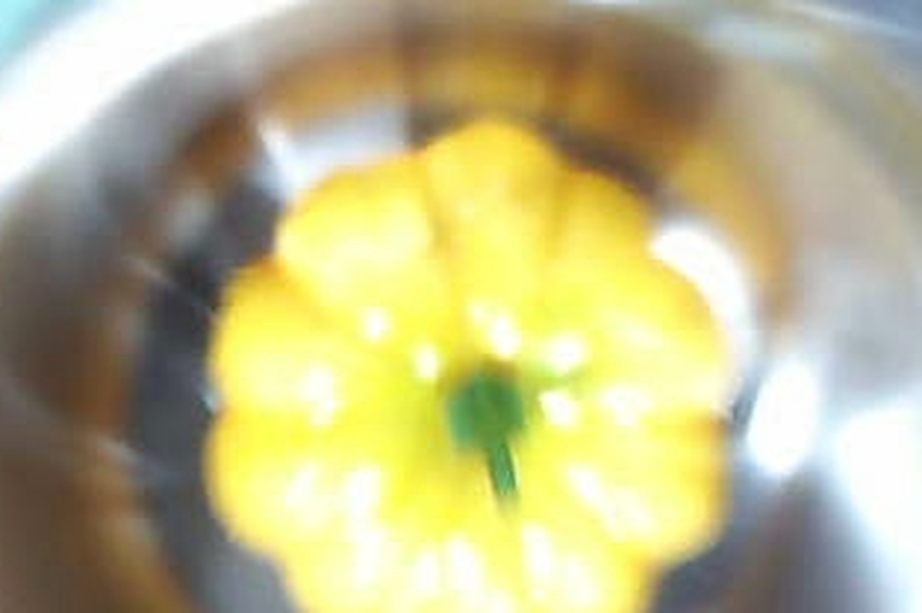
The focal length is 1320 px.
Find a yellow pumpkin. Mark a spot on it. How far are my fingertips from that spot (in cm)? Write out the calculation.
Where the fingertips would meet: pixel (461, 574), depth ≈ 12.3 cm
Yellow pumpkin: pixel (475, 408), depth ≈ 18.9 cm
Forward = object depth - fingertip depth = 18.9 - 12.3 = 6.6 cm
Right of the fingertips ≈ 0.3 cm
Down from the fingertips ≈ -0.8 cm
Straight-line distance = √(forward² + right² + down²) = √(6.6² + 0.3² + (-0.8)²) = 6.7 cm
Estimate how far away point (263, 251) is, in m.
0.198
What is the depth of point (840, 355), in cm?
18.1
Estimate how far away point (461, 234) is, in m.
0.189
